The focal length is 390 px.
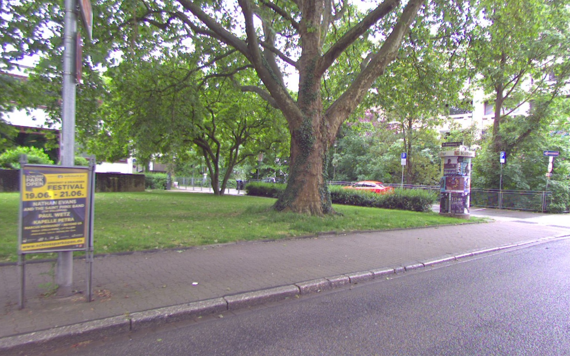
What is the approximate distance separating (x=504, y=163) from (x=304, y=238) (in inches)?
796

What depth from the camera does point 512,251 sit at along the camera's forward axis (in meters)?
9.33

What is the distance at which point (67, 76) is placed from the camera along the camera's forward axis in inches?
185

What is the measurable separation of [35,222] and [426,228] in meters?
11.0

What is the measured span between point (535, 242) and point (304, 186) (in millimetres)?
6812

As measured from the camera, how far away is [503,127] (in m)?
26.2

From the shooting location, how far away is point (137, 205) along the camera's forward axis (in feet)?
49.5

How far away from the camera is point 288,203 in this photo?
39.7ft

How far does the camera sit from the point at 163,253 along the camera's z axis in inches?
282

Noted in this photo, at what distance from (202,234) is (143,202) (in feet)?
28.6

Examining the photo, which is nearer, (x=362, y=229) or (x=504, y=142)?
(x=362, y=229)

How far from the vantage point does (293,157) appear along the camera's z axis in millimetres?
12414

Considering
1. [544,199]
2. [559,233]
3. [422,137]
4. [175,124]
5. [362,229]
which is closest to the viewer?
[362,229]

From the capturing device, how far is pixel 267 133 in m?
30.7

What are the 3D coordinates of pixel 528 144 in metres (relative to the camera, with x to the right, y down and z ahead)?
(15.60, -2.08, 24.44)

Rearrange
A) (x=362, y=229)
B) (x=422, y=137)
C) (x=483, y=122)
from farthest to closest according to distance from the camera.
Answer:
(x=483, y=122) → (x=422, y=137) → (x=362, y=229)

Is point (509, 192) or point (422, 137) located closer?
point (509, 192)

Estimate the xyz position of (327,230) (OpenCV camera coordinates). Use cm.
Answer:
(111, 131, 1004)

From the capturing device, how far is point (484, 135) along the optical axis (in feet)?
110

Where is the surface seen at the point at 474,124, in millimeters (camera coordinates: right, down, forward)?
(17077, -4605, 34563)

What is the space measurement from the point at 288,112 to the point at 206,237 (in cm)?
494

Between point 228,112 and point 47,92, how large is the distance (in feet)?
39.9

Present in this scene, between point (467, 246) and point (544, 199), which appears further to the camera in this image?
point (544, 199)
